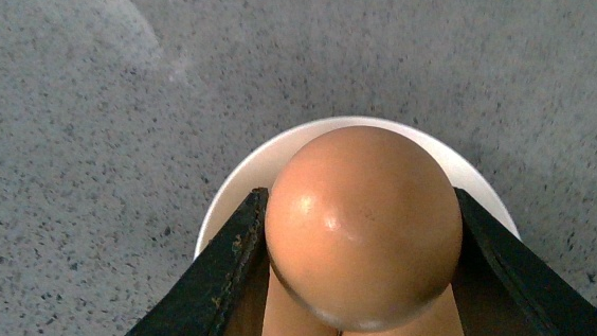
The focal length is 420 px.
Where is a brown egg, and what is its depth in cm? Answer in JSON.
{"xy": [363, 219], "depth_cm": 7.5}
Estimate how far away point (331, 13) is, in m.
0.28
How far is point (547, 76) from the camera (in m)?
0.25
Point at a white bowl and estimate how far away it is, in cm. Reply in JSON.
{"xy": [224, 201], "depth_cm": 16.3}
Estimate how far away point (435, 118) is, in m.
0.24
